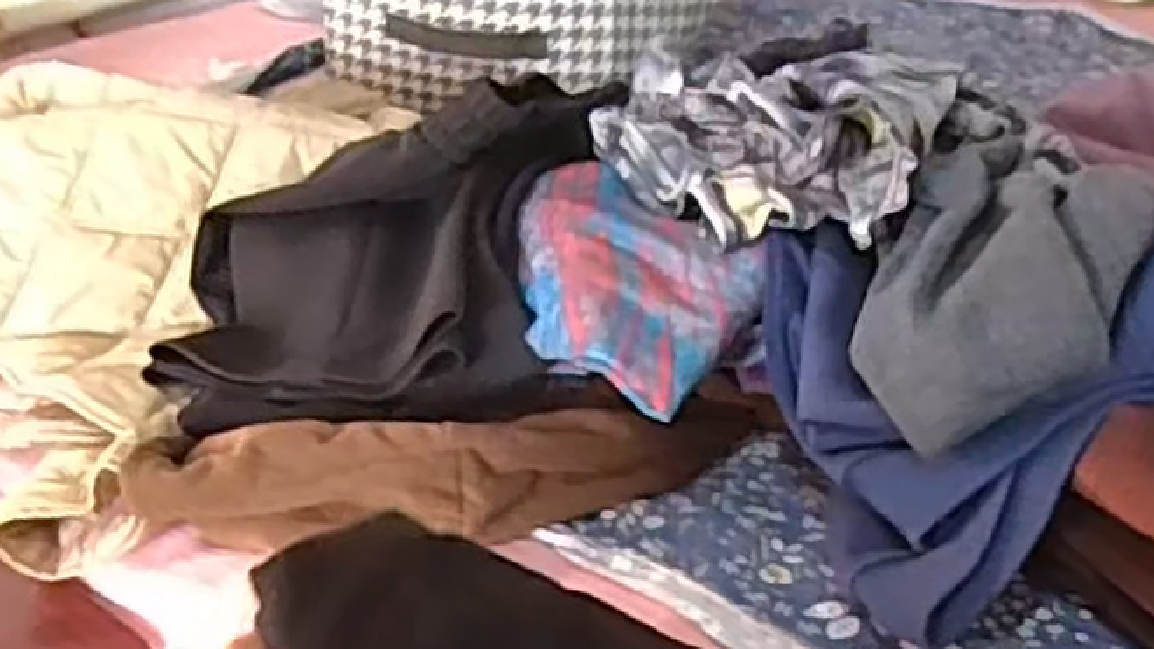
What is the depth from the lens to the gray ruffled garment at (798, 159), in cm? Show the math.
Opposite edges: (592, 115), (952, 113)
Actual span across the view ≈ 20.4 cm
Span in the image = √((952 − 592)² + (115 − 113)²) = 360 px
Focal length ≈ 1310 px
Depth = focal length × actual span / span in the image = 1310 × 20.4 / 360 = 74.2 cm
